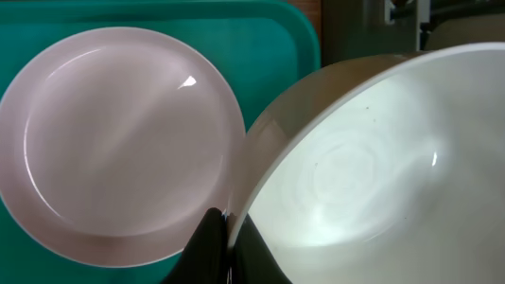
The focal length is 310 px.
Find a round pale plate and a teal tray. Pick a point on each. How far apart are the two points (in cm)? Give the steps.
Round pale plate: at (118, 128), depth: about 24.6 cm
Teal tray: at (252, 36), depth: about 26.6 cm
Difference in the image plane: about 13.4 cm
Depth difference = 26.6 - 24.6 = 2.0 cm
Total distance = sqrt(difference in the image plane^2 + depth difference^2) = sqrt(13.4^2 + 2.0^2) = 13.5 cm
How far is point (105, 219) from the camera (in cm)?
24.9
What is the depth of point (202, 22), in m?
0.256
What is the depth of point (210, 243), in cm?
7.0
